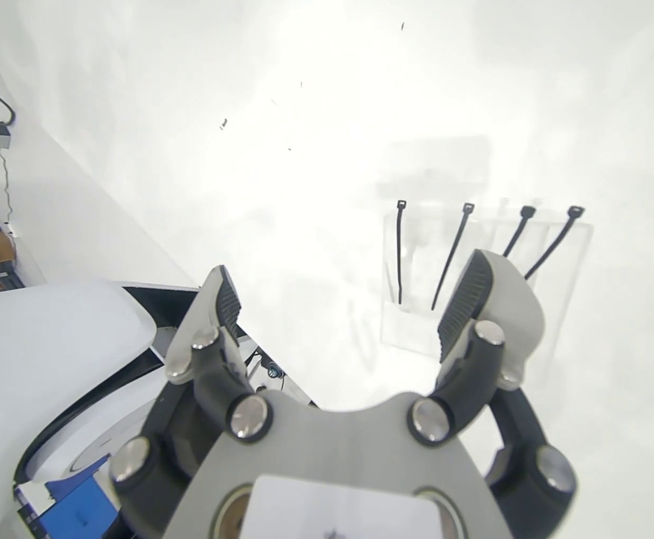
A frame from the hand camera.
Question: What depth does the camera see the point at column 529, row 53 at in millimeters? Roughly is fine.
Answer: The point at column 529, row 53 appears at a camera distance of 107 millimetres.

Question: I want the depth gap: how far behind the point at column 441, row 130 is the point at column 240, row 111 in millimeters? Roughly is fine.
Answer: The additional distance from the camera to the point at column 240, row 111, beyond the point at column 441, row 130, is 66 millimetres.

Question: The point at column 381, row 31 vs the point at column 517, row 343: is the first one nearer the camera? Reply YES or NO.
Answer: NO

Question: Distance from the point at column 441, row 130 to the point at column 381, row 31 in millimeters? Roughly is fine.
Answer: Going straight from the point at column 381, row 31 to the point at column 441, row 130 covers 72 millimetres.

